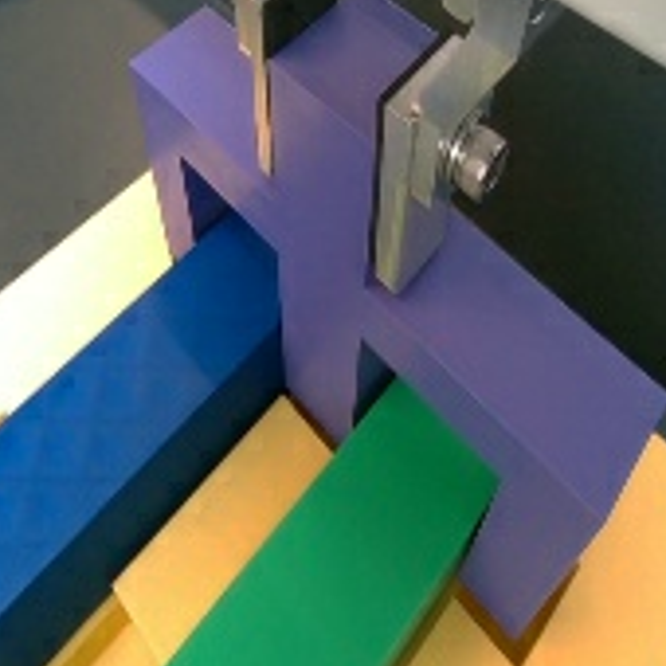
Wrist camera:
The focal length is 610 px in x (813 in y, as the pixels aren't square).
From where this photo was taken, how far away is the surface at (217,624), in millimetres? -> Close to 147 mm.
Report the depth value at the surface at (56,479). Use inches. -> Estimated at 6.4 in.
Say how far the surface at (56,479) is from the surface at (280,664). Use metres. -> Looks like 0.071 m.
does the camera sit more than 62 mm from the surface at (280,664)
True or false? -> true
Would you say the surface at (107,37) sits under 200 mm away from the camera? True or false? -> false
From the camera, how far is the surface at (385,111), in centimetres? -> It's about 11.3 cm away.
